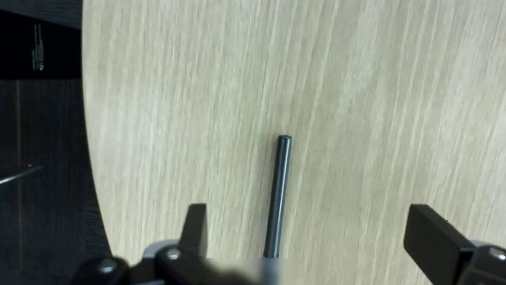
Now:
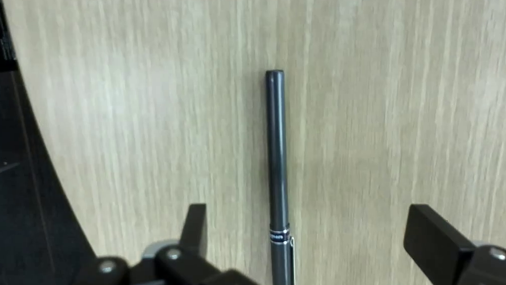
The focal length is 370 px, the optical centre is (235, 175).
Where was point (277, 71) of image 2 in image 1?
[287, 136]
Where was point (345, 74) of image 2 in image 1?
[337, 146]
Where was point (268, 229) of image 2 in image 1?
[260, 256]
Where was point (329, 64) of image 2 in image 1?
[326, 137]
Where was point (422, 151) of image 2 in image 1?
[387, 212]
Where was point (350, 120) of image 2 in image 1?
[336, 181]
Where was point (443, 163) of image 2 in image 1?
[401, 223]
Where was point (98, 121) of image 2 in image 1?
[139, 151]
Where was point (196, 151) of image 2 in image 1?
[213, 186]
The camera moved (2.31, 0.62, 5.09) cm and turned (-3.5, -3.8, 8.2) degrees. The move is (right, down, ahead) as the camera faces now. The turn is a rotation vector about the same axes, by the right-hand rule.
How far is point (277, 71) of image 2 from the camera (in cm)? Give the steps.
Match in image 1: (287, 136)
Lens distortion: small
With the camera's turn undone = (287, 136) rotated by (3.5, 3.8, -8.2) degrees = (305, 104)
Disparity in y = 104 − 71 = 33 px
Pixels from centre = 104 − 175 = -71 px
Depth = (focal length × move down − pixels from centre × move ahead) / disparity = (370 × 0.62 − (-71) × 5.09) / 33 = (229.4 − (-361.39)) / 33 = 590.79 / 33 = 17.9 cm
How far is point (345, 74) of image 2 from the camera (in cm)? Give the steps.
Match in image 1: (337, 146)
Lens distortion: small
With the camera's turn undone = (337, 146) rotated by (3.5, 3.8, -8.2) degrees = (358, 106)
Disparity in y = 106 − 74 = 32 px
Pixels from centre = 106 − 175 = -69 px
Depth = (focal length × move down − pixels from centre × move ahead) / disparity = (370 × 0.62 − (-69) × 5.09) / 32 = (229.4 − (-351.21)) / 32 = 580.61 / 32 = 18.1 cm
